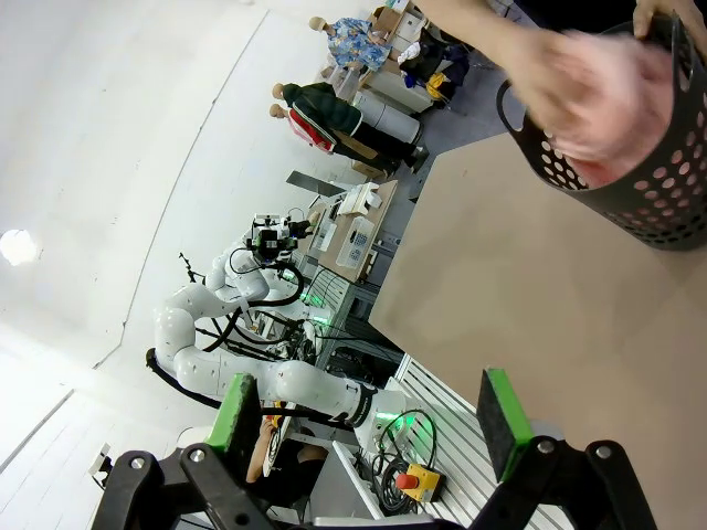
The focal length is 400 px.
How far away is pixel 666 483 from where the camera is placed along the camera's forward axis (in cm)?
28.4

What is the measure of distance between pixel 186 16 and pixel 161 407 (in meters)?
4.018

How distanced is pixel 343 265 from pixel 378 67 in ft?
7.761

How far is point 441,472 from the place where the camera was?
849mm

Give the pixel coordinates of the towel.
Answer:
[610, 107]

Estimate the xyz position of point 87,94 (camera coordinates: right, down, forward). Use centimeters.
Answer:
(-274.9, -182.5, 317.3)

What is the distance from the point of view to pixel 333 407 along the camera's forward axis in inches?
40.43

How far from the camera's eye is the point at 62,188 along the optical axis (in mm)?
3277

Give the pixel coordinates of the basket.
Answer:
(654, 166)

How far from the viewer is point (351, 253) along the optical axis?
216.0 centimetres

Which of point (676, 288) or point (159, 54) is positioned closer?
point (676, 288)

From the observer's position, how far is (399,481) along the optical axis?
0.807 meters

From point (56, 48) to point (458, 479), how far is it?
4.957 metres

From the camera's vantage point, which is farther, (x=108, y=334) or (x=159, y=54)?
(x=108, y=334)

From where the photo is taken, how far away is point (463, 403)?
88.7 cm

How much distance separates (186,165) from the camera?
365.4 centimetres

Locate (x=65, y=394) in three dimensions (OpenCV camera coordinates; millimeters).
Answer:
(-2663, 1135, 2875)

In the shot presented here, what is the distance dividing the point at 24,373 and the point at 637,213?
4.315 m

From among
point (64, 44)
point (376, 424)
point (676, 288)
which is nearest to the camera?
point (676, 288)
